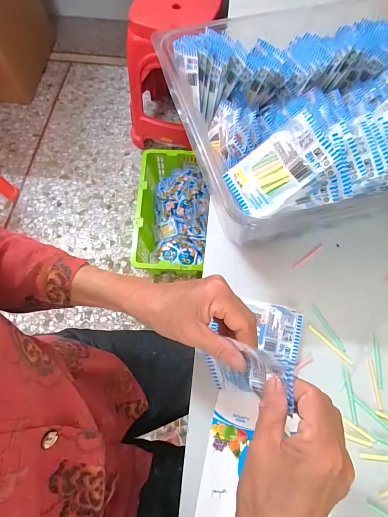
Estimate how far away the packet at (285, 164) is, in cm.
30.6
